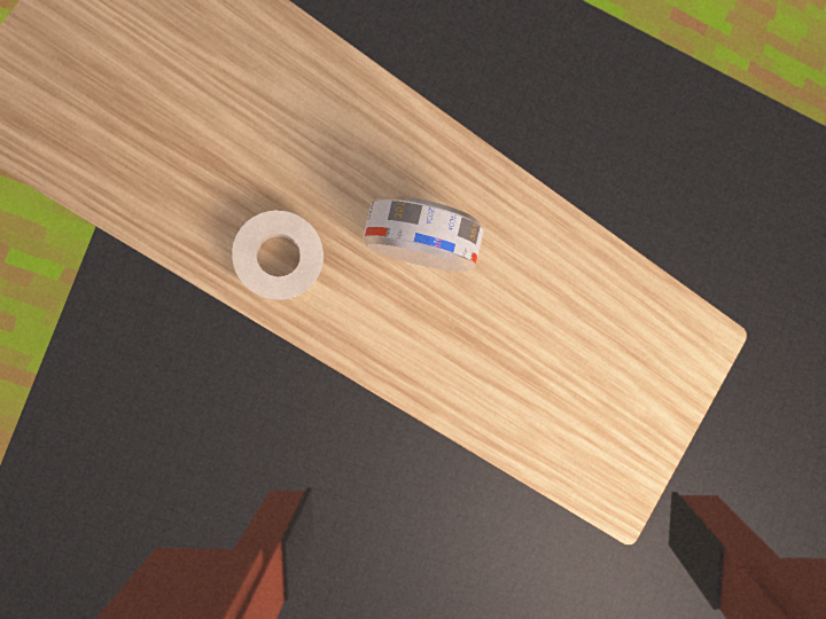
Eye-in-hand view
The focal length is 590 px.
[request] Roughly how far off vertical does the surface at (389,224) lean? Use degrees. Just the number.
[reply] 45
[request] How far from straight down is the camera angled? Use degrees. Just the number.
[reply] 12
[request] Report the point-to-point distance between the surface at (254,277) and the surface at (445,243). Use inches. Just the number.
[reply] 5.7
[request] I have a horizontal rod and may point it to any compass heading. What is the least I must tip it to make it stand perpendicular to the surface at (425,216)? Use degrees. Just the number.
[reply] 77
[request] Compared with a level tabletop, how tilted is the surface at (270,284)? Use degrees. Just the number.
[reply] 0
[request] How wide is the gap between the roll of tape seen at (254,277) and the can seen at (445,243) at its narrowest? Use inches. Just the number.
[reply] 1.3
